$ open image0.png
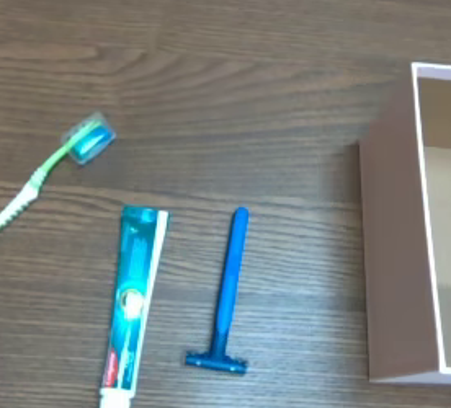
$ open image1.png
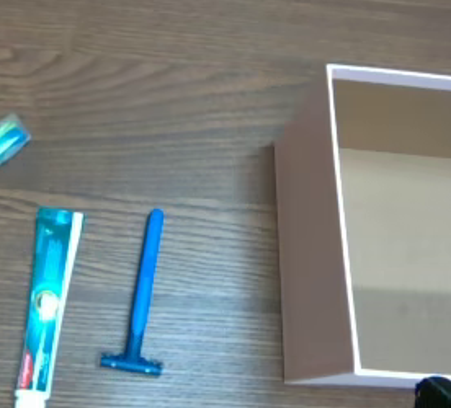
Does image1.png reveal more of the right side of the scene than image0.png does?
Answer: yes
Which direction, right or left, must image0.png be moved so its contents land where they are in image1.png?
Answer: left
